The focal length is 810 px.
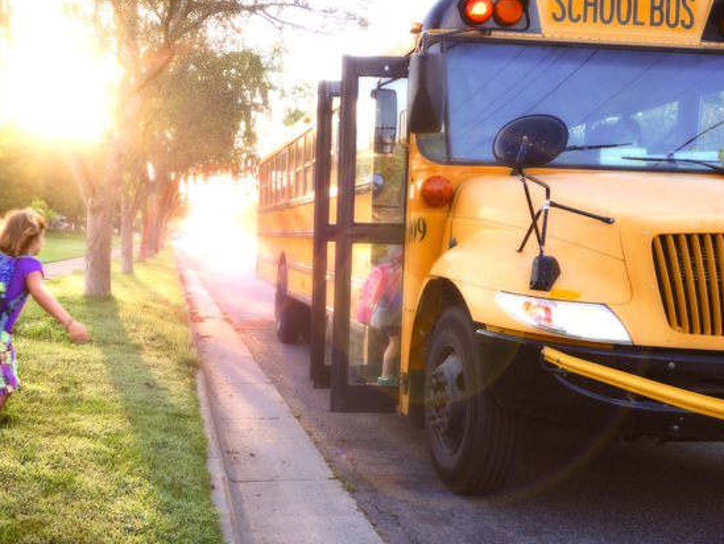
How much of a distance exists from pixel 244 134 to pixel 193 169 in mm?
7402

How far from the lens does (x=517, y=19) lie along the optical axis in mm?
4862

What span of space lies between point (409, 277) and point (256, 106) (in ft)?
53.3

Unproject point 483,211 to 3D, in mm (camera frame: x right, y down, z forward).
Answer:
(660, -327, 4460)

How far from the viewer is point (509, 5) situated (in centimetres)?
486

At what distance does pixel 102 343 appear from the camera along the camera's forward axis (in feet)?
28.2

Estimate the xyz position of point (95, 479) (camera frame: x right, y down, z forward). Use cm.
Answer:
(-135, 106, 407)

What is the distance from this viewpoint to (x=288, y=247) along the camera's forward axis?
35.1 feet

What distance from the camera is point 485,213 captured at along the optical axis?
14.5ft

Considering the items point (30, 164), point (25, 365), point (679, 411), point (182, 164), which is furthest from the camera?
point (30, 164)

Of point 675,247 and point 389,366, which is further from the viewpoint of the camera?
point 389,366

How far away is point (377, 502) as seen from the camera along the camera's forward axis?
4.61 m

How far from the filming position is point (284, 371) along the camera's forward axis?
8871mm

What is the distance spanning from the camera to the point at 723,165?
16.0 feet

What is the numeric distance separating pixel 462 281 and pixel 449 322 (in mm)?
398

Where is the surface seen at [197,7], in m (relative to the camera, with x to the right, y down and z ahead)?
(-2.14, -3.42, 10.46)

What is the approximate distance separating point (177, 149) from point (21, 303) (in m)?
19.2

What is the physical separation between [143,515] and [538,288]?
2.09 meters

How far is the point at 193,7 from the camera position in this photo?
10.3m

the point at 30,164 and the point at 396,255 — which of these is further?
the point at 30,164

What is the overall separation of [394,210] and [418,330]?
2.79 ft

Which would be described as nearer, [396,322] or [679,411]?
[679,411]

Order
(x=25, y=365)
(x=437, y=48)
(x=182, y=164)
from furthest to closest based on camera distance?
(x=182, y=164) → (x=25, y=365) → (x=437, y=48)
